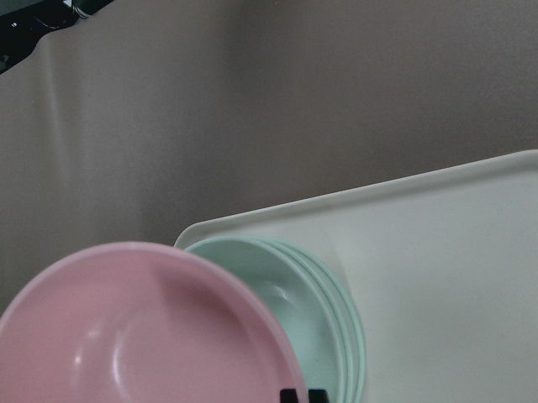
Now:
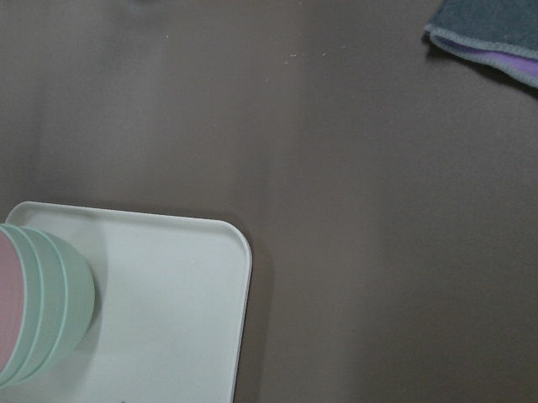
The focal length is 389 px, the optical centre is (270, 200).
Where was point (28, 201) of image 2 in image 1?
[192, 224]
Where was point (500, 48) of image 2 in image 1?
out of view
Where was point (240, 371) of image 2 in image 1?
out of view
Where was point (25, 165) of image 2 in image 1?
[170, 187]
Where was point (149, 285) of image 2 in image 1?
[422, 276]
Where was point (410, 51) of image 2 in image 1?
out of view
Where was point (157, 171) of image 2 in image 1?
[373, 130]
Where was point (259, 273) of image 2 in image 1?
out of view
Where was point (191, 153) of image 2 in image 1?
[419, 90]
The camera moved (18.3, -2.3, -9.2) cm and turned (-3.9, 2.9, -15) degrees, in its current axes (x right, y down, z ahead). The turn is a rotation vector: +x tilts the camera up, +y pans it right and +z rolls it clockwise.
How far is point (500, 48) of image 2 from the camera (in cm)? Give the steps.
In image 1: out of view, so can't triangulate
Depth by eye: about 26.3 cm
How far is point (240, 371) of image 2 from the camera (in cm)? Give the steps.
In image 1: out of view, so can't triangulate
Depth by eye: about 30.7 cm
